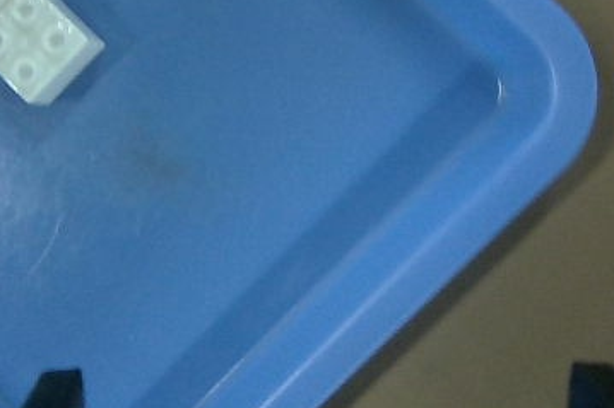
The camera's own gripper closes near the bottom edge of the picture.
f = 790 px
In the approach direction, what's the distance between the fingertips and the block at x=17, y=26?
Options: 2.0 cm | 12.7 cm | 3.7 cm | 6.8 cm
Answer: 12.7 cm
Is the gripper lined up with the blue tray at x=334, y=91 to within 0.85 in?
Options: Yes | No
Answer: No
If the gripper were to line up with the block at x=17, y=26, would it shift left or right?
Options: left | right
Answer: left
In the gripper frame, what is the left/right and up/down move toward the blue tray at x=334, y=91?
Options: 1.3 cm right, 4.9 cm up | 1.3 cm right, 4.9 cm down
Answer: 1.3 cm right, 4.9 cm up
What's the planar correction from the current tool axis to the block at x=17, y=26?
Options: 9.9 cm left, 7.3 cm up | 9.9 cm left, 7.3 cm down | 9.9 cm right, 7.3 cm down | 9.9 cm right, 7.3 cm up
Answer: 9.9 cm left, 7.3 cm up
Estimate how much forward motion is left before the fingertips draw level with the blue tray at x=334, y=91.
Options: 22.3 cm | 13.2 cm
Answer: 13.2 cm
